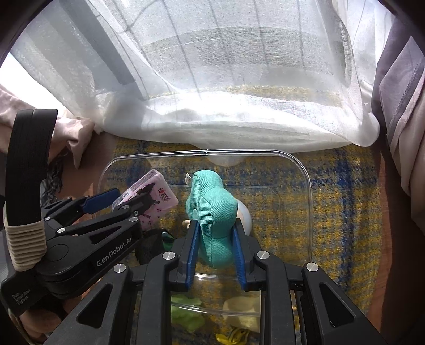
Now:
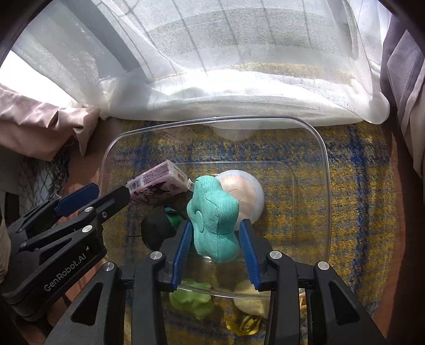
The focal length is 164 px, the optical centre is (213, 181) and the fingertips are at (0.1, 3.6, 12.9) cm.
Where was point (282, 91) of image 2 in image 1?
[273, 115]
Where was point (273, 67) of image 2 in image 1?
[266, 90]
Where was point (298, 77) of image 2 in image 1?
[289, 100]
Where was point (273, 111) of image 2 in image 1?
[264, 136]
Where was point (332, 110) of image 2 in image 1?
[321, 135]
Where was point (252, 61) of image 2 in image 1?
[245, 84]
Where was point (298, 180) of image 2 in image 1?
[285, 204]
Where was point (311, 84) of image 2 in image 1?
[301, 109]
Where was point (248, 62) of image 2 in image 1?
[241, 85]
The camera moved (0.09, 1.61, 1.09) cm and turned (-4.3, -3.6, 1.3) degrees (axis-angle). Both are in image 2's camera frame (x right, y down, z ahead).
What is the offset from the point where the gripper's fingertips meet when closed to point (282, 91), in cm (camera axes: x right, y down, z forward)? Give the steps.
Same point in image 1: (273, 115)
Lens distortion: too large to triangulate
Depth by eye ≈ 19.8 cm
Right of the camera ≈ 10.0 cm
Down from the camera ≈ -13.2 cm
Offset = (right, down, depth) - fingertips = (10.0, -13.2, 19.8) - (0.1, 3.6, 12.9) = (9.9, -16.8, 6.9) cm
Would the fingertips close on that exact spot? no
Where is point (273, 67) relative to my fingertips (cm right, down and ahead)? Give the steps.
Same point in image 1: (266, 90)
Lens distortion: too large to triangulate
Depth by eye ≈ 19.4 cm
Right of the camera ≈ 9.2 cm
Down from the camera ≈ -17.5 cm
Offset = (right, down, depth) - fingertips = (9.2, -17.5, 19.4) - (0.1, 3.6, 12.9) = (9.1, -21.1, 6.5) cm
Would the fingertips close on that exact spot? no
